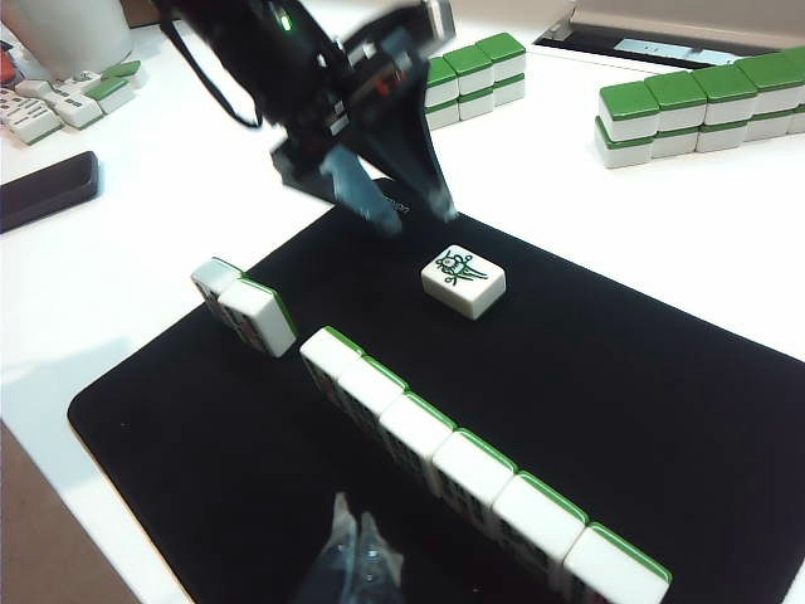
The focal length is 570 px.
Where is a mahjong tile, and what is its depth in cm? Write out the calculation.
Position in the image: (463, 279)
Endpoints: (431, 261), (496, 300)
Size in pixels = sqrt((496 - 431)^2 + (300 - 261)^2) = 76 px
True size ≈ 4.8 cm
Depth = focal length * true size / size in pixels = 570 * 4.8 / 76 = 36.0 cm
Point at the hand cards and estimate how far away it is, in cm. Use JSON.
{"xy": [435, 459], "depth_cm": 24.8}
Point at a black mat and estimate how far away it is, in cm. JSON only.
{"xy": [703, 415], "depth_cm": 28.7}
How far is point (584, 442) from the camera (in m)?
0.288
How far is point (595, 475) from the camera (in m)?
0.276
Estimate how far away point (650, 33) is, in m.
0.571
